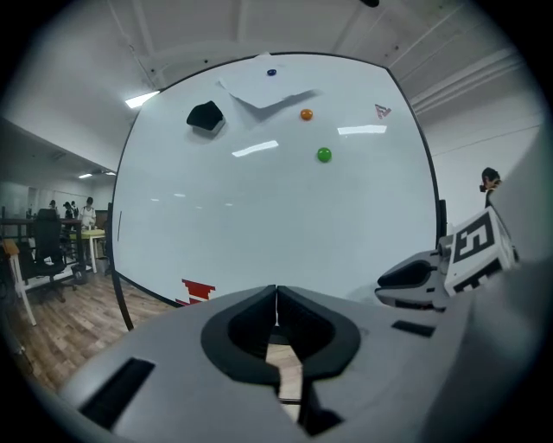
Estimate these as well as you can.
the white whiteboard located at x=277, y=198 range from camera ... 0.27 m
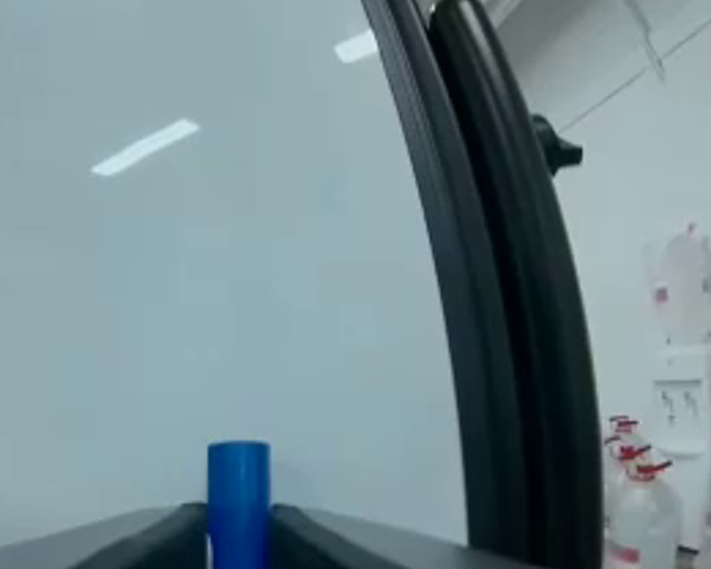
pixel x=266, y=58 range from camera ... 0.15 m
